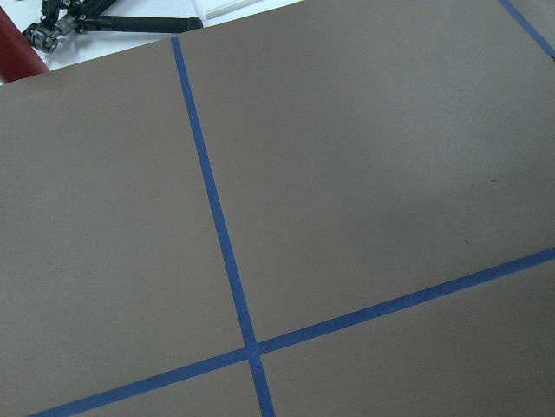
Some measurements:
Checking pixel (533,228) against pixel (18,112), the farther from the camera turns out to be pixel (18,112).
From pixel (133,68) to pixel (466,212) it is 41.1 cm.
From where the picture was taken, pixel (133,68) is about 49.3 cm away.
